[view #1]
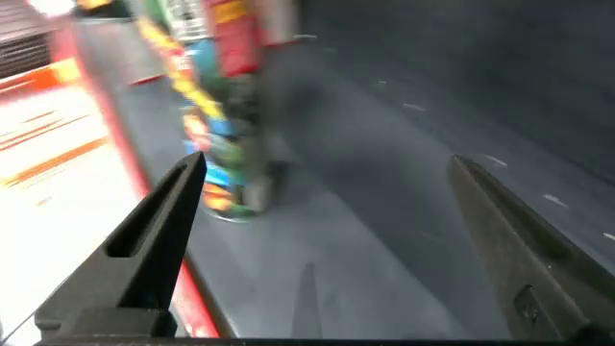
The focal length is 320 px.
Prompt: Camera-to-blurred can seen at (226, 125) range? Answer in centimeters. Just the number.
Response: 21.9

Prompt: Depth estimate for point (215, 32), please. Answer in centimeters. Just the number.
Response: 17.2

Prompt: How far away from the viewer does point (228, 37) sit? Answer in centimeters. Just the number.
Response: 17.5

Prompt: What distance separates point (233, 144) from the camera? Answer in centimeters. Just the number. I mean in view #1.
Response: 23.2

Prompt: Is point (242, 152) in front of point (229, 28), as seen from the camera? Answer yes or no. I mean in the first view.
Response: no

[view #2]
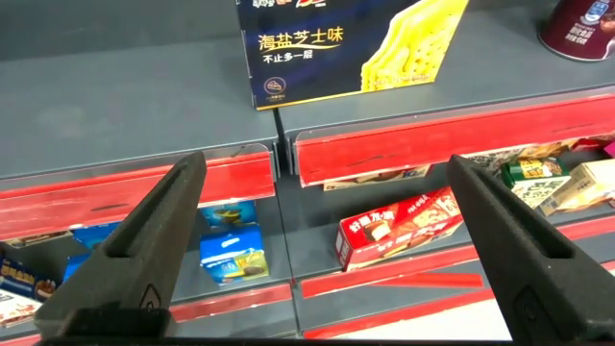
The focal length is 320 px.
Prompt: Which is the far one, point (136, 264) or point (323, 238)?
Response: point (323, 238)

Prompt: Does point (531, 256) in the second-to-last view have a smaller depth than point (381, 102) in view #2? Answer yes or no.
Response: yes

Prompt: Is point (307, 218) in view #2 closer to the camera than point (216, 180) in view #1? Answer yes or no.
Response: no

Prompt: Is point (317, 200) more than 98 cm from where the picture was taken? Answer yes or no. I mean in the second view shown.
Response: no

